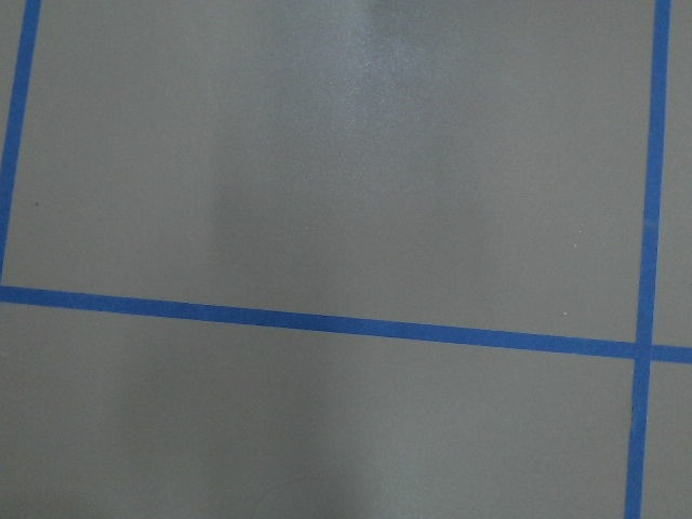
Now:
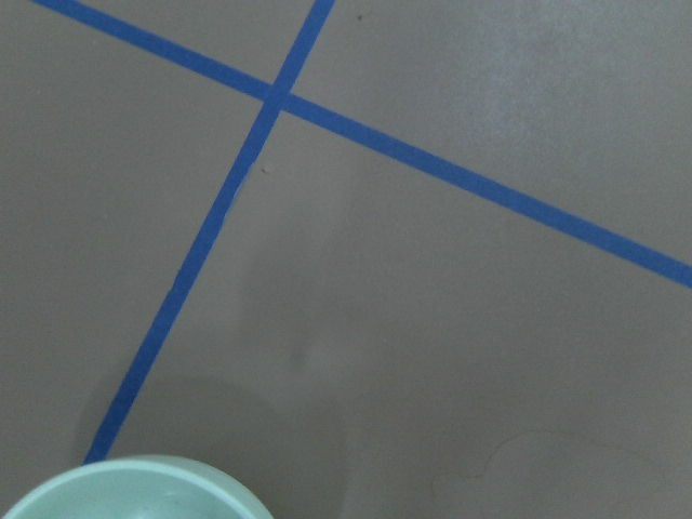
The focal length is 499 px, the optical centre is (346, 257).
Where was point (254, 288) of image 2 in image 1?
[27, 453]
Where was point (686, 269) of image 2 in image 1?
[350, 320]
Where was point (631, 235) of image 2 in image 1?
[302, 308]
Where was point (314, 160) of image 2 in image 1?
[40, 334]
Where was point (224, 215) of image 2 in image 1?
out of view
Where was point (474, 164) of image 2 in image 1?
[166, 295]
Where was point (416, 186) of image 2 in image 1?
[127, 327]
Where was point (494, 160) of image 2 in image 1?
[181, 286]
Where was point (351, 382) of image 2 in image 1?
[128, 499]
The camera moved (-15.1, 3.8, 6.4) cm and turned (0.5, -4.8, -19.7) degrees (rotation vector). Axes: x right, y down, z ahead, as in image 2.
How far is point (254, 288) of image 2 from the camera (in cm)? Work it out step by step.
Match in image 1: (27, 453)
Lens distortion: small
Corrected for the turn = (27, 453) rotated by (-0.5, 4.8, 19.7) degrees = (37, 341)
Parallax in x = 37 − 254 = -217 px
Pixels from centre = 37 − 346 = -309 px
Depth = (focal length × move right − pixels from centre × move ahead) / parallax = (499 × (-15.1) − (-309) × 6.4) / (-217) = (-7534.9 − (-1977.6)) / (-217) = -5557.3 / (-217) = 25.6 cm
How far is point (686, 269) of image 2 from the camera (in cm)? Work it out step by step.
Match in image 1: (350, 320)
Lens distortion: small
Corrected for the turn = (350, 320) rotated by (-0.5, 4.8, 19.7) degrees = (369, 329)
Parallax in x = 369 − 686 = -317 px
Pixels from centre = 369 − 346 = 23 px
Depth = (focal length × move right − pixels from centre × move ahead) / parallax = (499 × (-15.1) − 23 × 6.4) / (-317) = (-7534.9 − 147.2) / (-317) = -7682.1 / (-317) = 24.2 cm
